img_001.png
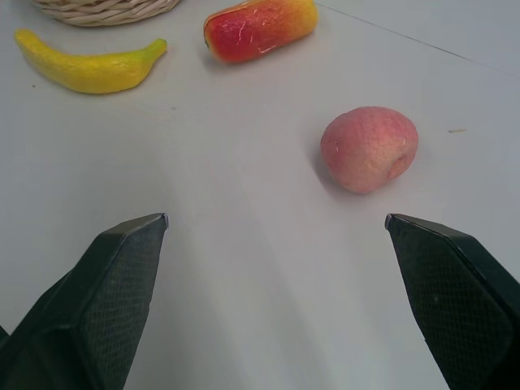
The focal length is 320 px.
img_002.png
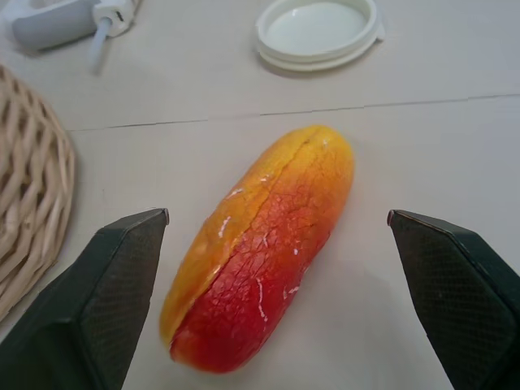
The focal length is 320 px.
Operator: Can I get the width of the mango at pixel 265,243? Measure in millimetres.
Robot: 42 mm
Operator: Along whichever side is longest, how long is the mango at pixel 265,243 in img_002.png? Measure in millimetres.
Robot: 108 mm
